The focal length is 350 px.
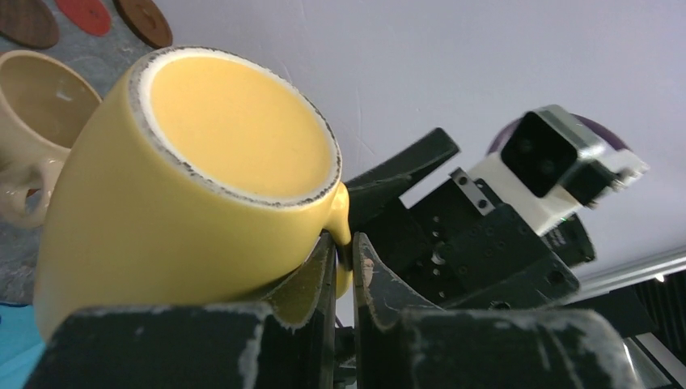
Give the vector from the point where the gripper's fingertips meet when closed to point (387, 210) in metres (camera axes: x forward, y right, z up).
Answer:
(0.088, 0.028, 0.009)

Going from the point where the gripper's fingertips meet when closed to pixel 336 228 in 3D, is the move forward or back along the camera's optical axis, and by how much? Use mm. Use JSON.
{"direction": "back", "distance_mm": 31}

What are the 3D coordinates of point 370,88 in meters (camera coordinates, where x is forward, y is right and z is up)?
(0.657, 0.041, 0.201)

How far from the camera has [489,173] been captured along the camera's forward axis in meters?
0.23

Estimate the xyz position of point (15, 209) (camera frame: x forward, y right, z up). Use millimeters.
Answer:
(259, -249, -10)

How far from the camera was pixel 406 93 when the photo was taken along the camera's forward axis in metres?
0.66

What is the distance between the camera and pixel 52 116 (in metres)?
0.30

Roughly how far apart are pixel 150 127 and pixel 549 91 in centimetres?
71.4

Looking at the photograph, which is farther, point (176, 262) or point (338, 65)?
point (338, 65)

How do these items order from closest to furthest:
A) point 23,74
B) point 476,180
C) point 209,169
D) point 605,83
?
point 209,169 < point 476,180 < point 23,74 < point 605,83

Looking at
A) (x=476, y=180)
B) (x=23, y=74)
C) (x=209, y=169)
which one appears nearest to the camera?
(x=209, y=169)

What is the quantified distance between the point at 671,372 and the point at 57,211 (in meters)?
4.18

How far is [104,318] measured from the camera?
0.03 metres

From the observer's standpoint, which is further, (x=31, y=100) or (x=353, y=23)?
(x=353, y=23)

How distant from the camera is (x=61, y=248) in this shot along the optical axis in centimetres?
8.5

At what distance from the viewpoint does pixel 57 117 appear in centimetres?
30.1

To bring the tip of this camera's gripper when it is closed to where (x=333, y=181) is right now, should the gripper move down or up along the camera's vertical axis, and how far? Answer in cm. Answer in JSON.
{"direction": "up", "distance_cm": 2.3}

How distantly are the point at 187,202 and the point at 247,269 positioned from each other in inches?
0.86

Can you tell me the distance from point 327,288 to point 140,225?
0.148 feet

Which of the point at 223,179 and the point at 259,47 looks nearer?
the point at 223,179

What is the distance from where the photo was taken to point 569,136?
19.1 centimetres

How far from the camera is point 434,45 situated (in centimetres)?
62.4

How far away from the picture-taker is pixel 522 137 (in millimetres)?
209

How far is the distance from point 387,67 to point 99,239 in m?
0.63

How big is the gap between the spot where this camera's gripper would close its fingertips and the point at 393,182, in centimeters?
7.2

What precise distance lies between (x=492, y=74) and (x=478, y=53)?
0.05 meters

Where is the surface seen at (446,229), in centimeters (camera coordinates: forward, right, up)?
(23.1, 6.4, -2.2)
